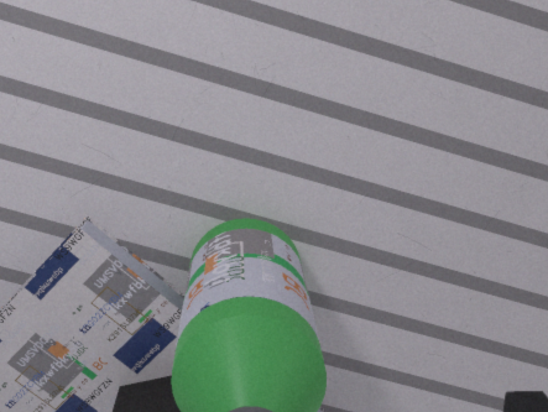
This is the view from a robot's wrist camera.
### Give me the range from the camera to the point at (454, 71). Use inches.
12.5

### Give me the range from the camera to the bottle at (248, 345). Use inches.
9.3

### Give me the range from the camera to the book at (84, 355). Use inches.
13.6

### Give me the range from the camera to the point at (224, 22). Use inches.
11.8

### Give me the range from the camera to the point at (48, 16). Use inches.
11.5

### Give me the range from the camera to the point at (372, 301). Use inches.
14.3

